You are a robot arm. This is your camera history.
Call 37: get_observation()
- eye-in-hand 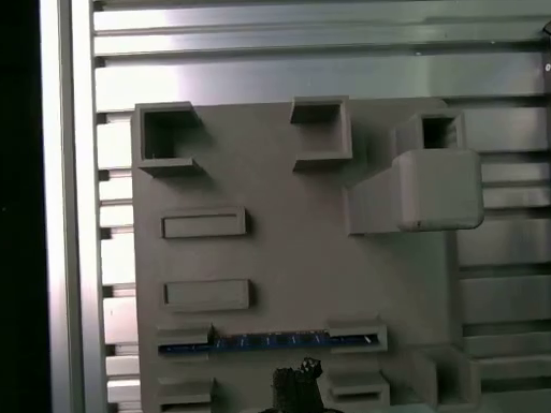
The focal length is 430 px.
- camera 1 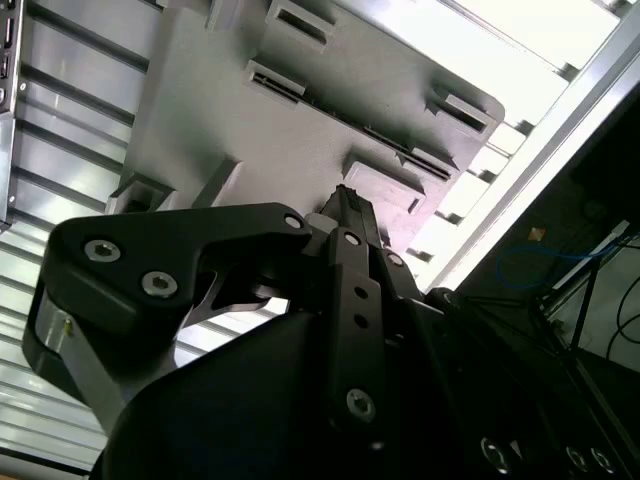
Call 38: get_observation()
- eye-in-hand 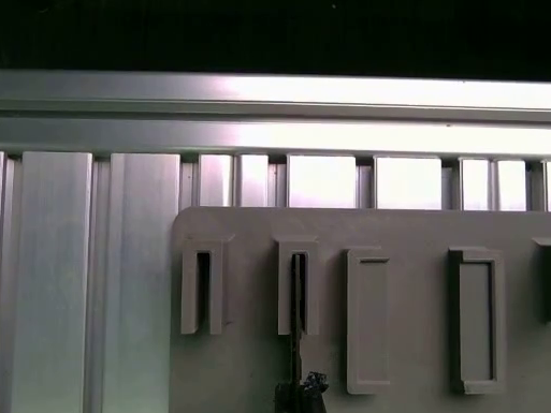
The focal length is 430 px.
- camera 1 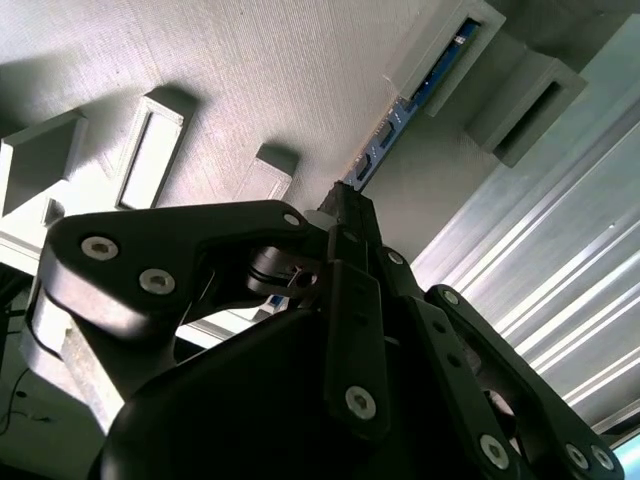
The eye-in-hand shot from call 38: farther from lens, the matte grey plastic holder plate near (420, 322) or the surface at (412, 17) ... the surface at (412, 17)
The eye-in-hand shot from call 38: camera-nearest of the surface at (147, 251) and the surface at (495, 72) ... the surface at (147, 251)
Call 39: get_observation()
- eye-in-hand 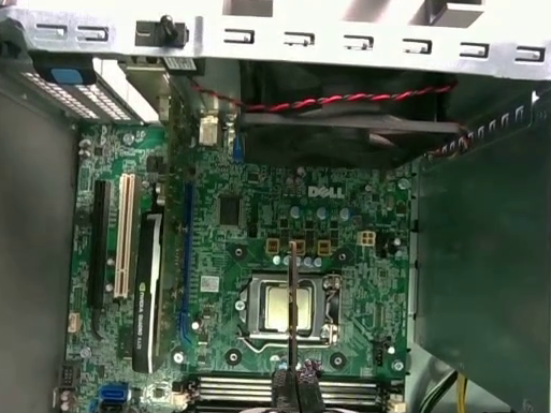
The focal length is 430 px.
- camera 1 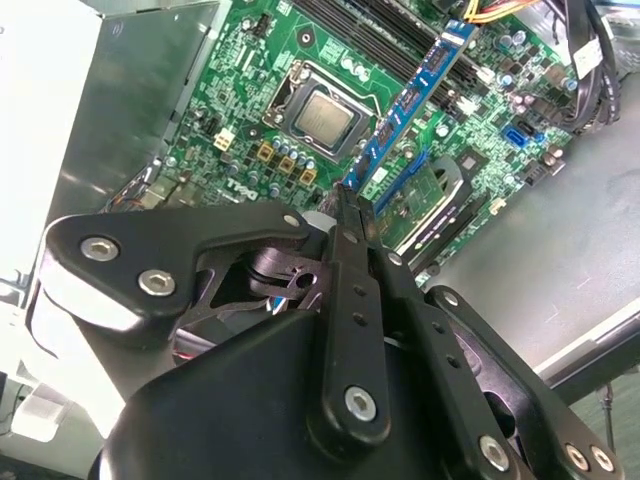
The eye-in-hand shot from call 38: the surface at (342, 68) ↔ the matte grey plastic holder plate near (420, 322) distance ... 36.5in
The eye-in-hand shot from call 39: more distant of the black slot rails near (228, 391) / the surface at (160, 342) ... the black slot rails near (228, 391)
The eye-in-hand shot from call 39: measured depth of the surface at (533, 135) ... 7.4in
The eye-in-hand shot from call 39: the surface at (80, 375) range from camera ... 11.4in
